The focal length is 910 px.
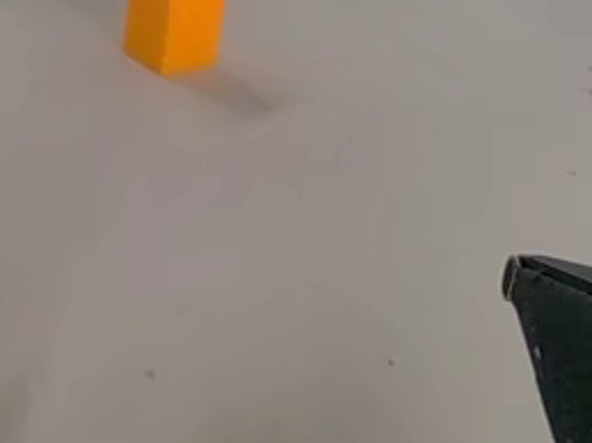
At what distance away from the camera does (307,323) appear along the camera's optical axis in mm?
260

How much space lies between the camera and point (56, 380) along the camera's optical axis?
22.3 cm

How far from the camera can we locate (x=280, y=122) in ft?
1.222

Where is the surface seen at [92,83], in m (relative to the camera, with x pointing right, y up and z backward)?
(-0.085, 0.058, -0.371)

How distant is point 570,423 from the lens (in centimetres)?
9.6

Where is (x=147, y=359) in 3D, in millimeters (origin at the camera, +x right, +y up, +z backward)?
(-39, -36, -235)

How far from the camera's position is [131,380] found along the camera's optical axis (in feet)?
0.748

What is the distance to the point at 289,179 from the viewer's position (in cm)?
33.1

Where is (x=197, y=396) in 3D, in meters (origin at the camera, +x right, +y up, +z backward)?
(-0.025, -0.044, -0.228)

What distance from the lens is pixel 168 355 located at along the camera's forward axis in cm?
23.8

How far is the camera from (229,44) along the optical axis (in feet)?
1.412

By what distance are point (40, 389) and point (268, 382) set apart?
0.193ft

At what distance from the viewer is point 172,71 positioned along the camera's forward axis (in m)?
0.392
